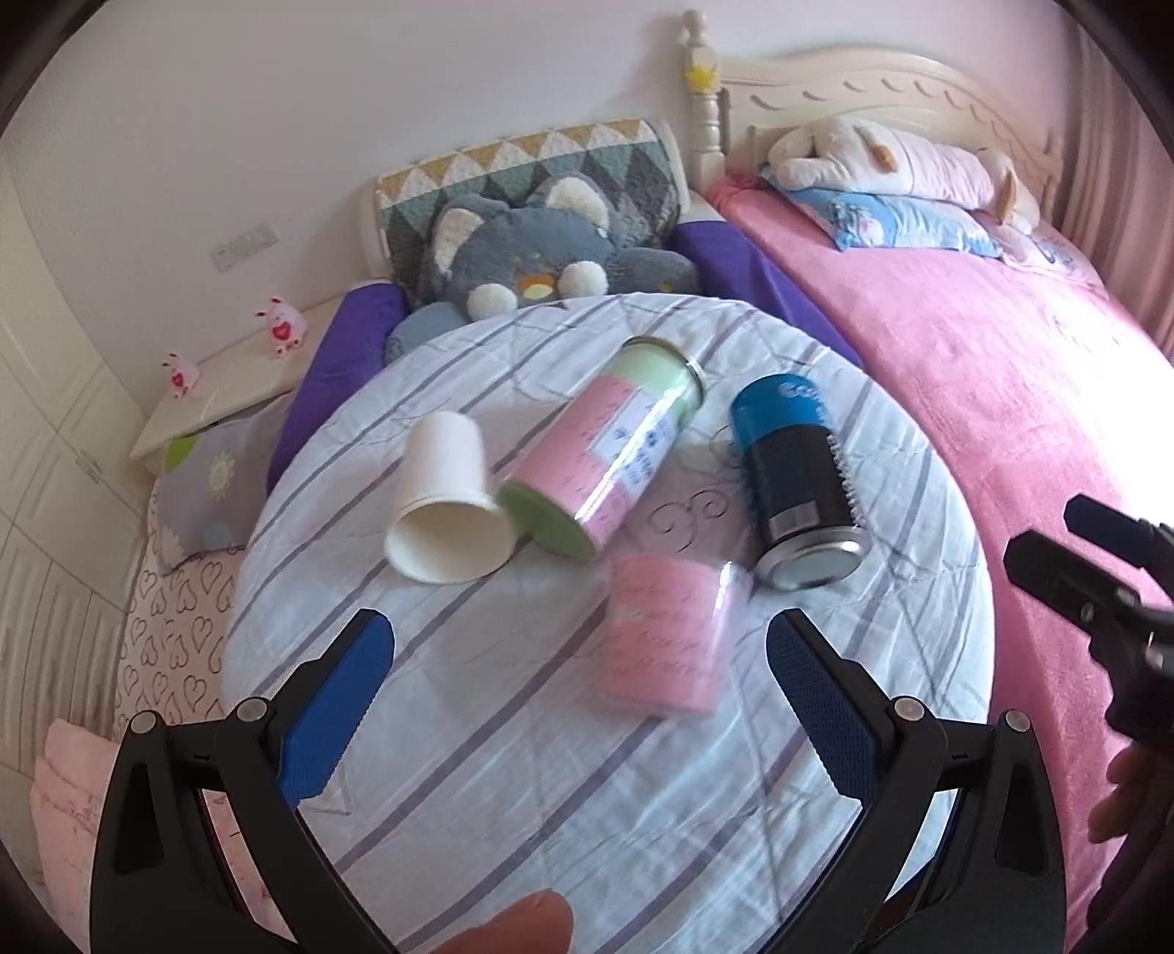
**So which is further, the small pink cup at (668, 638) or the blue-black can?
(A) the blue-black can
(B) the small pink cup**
A

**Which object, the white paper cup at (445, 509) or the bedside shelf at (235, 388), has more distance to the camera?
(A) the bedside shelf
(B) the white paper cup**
A

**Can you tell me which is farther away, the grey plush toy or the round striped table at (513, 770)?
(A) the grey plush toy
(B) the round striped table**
A

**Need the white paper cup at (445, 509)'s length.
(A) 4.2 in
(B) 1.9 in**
A

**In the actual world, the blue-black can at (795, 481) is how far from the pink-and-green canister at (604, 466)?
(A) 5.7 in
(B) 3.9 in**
B

